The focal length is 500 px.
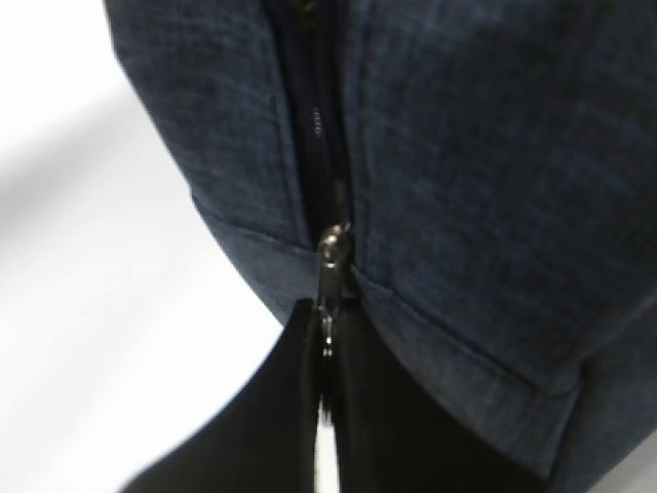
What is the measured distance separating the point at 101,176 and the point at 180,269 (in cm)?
8.8

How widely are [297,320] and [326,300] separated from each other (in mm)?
12

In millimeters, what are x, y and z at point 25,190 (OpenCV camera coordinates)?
(-167, -20, 279)

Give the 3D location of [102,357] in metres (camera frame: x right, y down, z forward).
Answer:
(-0.093, 0.053, 0.207)

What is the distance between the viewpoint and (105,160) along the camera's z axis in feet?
0.922

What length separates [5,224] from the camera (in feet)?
0.872

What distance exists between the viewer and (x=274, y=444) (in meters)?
0.066

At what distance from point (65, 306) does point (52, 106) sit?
15.8cm

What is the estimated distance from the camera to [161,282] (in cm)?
22.3

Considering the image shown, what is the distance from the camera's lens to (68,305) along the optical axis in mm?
227

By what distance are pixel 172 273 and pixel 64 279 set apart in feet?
0.179

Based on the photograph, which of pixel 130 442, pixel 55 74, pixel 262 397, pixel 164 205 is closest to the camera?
pixel 262 397

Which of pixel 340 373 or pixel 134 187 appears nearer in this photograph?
pixel 340 373

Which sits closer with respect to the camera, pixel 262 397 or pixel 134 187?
pixel 262 397

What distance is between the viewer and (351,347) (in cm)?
9.3

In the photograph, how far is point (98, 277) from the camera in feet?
0.763

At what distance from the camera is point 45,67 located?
0.354 m
